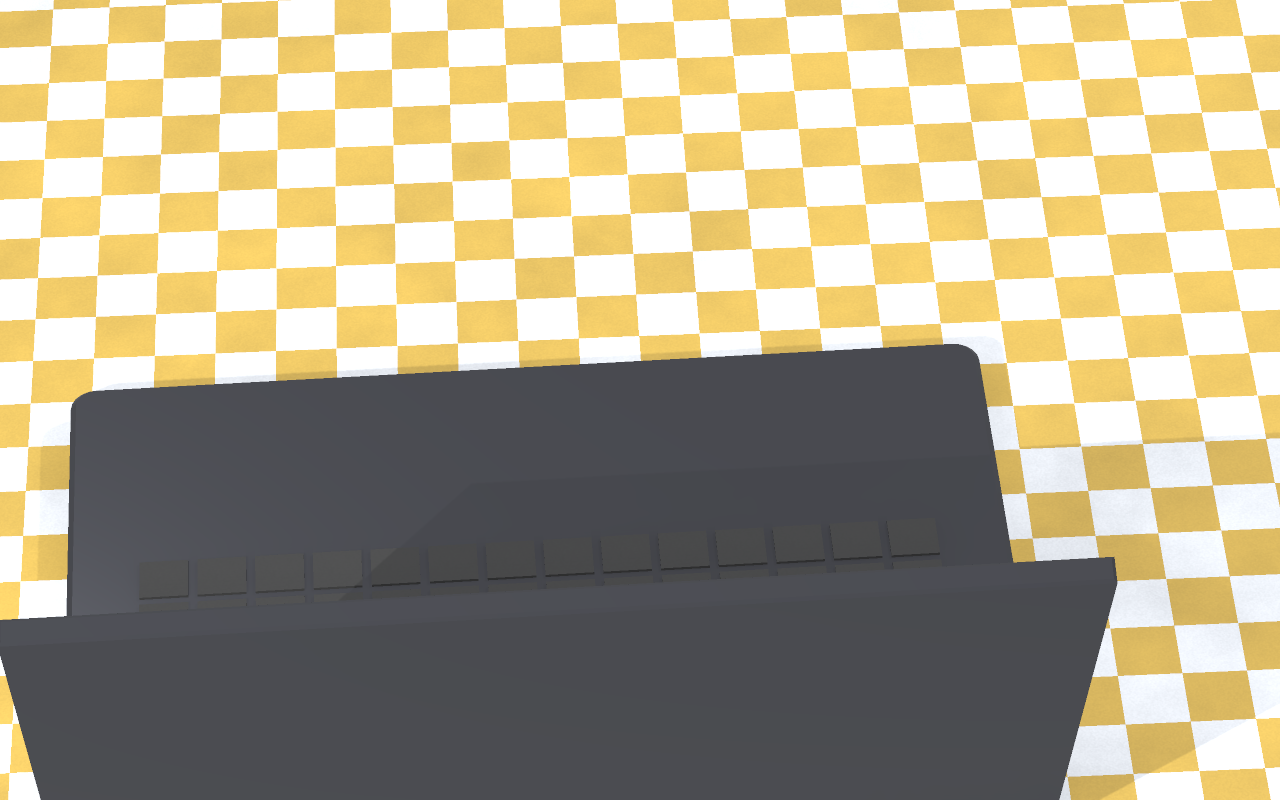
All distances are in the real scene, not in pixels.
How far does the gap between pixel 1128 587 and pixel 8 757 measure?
0.370m

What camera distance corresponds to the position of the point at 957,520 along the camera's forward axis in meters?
1.624

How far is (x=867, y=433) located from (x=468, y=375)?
0.139 m

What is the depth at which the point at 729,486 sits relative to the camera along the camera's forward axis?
1637mm

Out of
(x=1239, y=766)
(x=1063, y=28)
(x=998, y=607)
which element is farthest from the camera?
(x=1063, y=28)

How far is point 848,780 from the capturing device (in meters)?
1.496

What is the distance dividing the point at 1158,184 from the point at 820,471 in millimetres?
200

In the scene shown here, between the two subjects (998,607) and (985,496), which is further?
(985,496)

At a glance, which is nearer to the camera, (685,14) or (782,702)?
(782,702)

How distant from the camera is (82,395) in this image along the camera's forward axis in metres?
1.671

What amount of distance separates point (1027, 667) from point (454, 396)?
1.033 ft

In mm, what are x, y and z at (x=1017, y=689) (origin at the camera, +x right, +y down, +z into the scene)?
(111, 85, 1435)

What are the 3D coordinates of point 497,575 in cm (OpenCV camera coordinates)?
(-4.7, 5.8, 160.7)

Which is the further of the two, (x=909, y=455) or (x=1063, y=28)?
(x=1063, y=28)

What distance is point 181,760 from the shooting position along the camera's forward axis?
144.2 cm

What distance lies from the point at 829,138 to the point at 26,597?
35.3cm

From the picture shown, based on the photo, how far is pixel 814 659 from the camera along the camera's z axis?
4.601ft

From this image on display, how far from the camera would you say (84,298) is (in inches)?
67.82

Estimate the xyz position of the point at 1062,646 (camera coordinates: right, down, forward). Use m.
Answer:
(0.121, 0.071, 1.406)

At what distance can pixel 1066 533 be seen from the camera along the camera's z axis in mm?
1636

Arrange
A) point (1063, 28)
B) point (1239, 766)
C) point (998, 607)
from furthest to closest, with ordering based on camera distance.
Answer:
point (1063, 28) > point (1239, 766) > point (998, 607)

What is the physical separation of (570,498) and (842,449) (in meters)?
0.094

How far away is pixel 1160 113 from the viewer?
1.787 m
